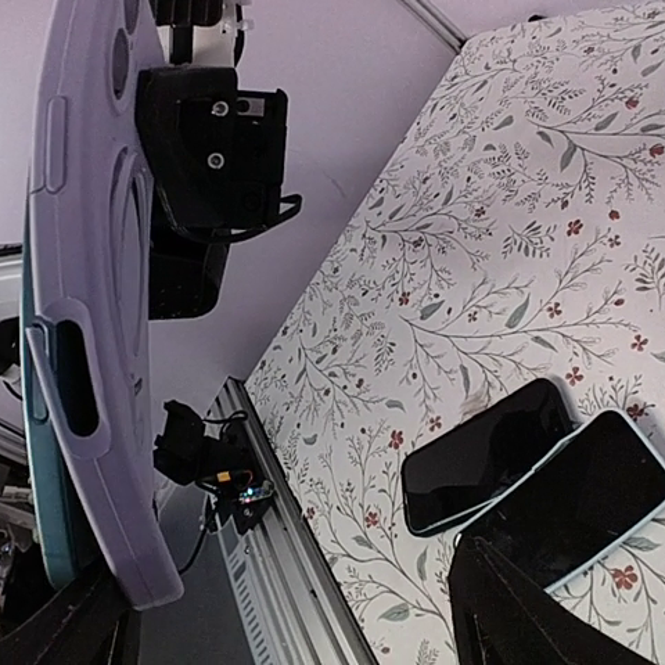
Question: Relative to the dark phone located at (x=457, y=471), is a leftward gripper move in the camera view a move away from or toward it?
Answer: away from

Question: If the right side of the image is trimmed away right up to the gripper, is the dark phone removed?
Answer: yes

Question: If the arm reached for the image centre instead of the lilac case located at (x=90, y=179), which way would it need to shift to reach the lilac case located at (x=90, y=179), left or right?
Answer: left

